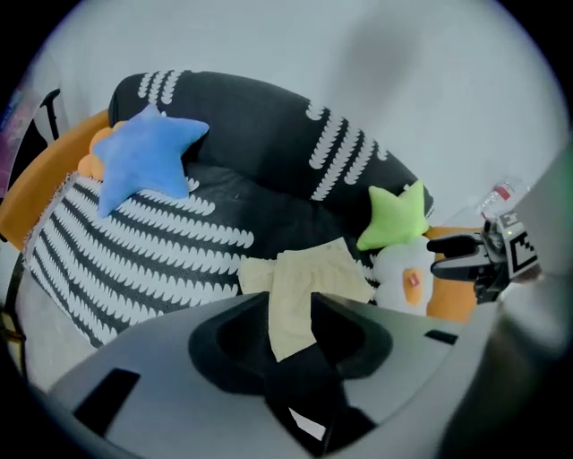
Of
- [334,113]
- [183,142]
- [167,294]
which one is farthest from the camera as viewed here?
[334,113]

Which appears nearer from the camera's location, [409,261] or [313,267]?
[313,267]

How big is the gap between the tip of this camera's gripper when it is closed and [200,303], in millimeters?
194

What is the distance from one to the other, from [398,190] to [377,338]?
58.9 cm

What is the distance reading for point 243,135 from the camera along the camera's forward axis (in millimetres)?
338

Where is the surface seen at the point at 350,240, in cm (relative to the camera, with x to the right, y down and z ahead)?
(20.9, 3.9, 42.3)

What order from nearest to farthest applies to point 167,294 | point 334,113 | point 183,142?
1. point 167,294
2. point 183,142
3. point 334,113

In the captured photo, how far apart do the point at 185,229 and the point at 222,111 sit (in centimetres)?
33.7

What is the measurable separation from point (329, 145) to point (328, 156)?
0.033m

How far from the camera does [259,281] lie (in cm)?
22.7

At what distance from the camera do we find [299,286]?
255 millimetres

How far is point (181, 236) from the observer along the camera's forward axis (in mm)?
240

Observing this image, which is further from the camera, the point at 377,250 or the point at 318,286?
the point at 377,250

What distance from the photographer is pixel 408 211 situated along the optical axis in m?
0.372

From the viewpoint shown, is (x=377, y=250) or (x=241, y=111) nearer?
(x=241, y=111)

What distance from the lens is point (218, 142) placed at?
1.125ft

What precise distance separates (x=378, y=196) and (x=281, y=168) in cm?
32.8

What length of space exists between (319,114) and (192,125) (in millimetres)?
356

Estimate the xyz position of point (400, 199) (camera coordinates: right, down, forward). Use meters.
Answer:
(0.399, -0.104, 0.390)

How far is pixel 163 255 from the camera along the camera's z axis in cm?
20.4

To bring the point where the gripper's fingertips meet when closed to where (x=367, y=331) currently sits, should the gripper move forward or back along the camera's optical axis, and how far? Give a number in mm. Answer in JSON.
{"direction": "back", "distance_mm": 67}

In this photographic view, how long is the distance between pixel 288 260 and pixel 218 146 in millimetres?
389

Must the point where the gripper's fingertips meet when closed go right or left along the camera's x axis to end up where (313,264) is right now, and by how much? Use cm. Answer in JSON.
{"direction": "right", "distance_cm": 5.3}

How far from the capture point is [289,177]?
1.388 ft

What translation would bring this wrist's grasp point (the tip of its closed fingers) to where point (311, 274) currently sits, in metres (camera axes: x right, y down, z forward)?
(0.044, 0.046, 0.173)

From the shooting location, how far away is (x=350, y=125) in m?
0.333

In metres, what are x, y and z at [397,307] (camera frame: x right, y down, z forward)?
(0.310, 0.224, 0.288)
